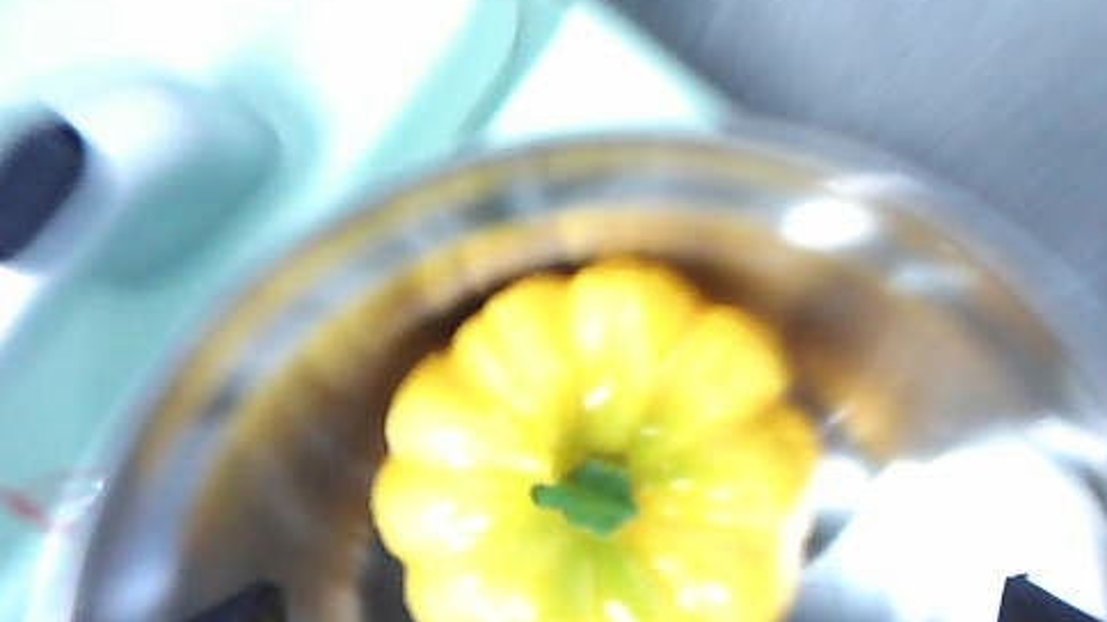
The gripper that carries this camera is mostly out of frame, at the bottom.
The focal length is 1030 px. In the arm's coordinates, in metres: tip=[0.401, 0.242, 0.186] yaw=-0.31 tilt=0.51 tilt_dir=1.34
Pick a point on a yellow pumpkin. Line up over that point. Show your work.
Yellow pumpkin: pixel (593, 483)
Going straight down, the gripper lands at: (656, 583)
Gap right in the picture ≈ -0.010 m
Gap up in the picture ≈ 0.016 m
Picture right, in the arm's axes = (cos(yaw), sin(yaw)) = (cos(-0.31), sin(-0.31)) = (0.952, -0.305)
Picture up, in the arm's axes = (-sin(yaw), cos(yaw)) = (0.305, 0.952)
Move = gap right * picture right + gap up * picture up = -0.010 * (0.952, -0.305) + 0.016 * (0.305, 0.952) = (-0.005, 0.018) m
New position = tip + move = (0.401, 0.242) + (-0.005, 0.018) = (0.396, 0.260) m
Distance to move = sqrt((-0.005)^2 + 0.018^2) = 0.019 m
Lined up to begin with (within 0.02 m)? 0.019 < 0.02, so yes
